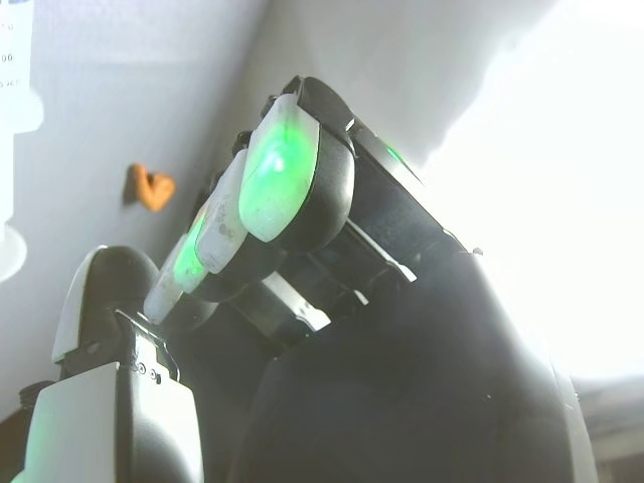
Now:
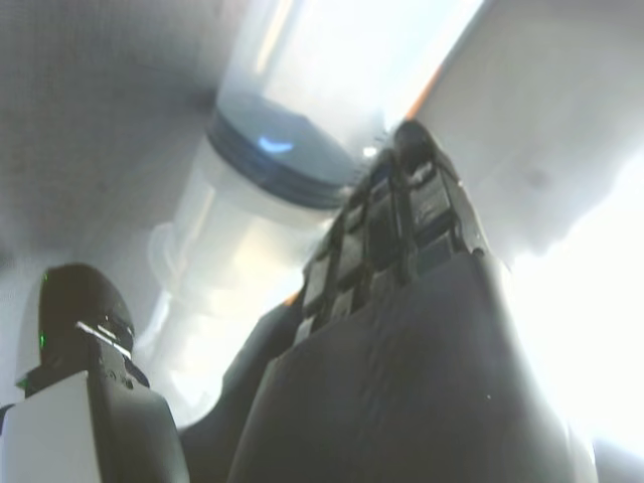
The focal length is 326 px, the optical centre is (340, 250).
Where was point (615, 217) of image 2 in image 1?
[486, 124]
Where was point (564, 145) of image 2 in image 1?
[431, 45]
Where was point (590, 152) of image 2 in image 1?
[457, 52]
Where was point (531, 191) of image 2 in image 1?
[406, 98]
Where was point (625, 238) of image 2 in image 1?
[497, 147]
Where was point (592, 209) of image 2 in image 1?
[464, 116]
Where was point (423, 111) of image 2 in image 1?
[291, 7]
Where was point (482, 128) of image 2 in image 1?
[351, 26]
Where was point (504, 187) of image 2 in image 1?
[380, 94]
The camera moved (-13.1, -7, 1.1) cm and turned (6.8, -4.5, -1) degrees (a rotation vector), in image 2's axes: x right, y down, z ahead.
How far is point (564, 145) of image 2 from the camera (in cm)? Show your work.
Match in image 1: (431, 45)
Lens distortion: small
With the camera's turn undone = (431, 45) rotated by (-6.8, 4.5, 1) degrees = (456, 93)
Parallax in x = 456 - 564 = -108 px
Pixels from centre = 456 - 340 = 116 px
Depth = (focal length * move right - pixels from centre * move ahead) / parallax = (326 * (-13.1) - 116 * 1.1) / (-108) = (-4270.6 - 127.6) / (-108) = -4398.2 / (-108) = 40.7 cm
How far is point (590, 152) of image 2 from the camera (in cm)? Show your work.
Match in image 1: (457, 52)
Lens distortion: small
With the camera's turn undone = (457, 52) rotated by (-6.8, 4.5, 1) degrees = (482, 99)
Parallax in x = 482 - 590 = -108 px
Pixels from centre = 482 - 340 = 142 px
Depth = (focal length * move right - pixels from centre * move ahead) / parallax = (326 * (-13.1) - 142 * 1.1) / (-108) = (-4270.6 - 156.2) / (-108) = -4426.8 / (-108) = 41.0 cm
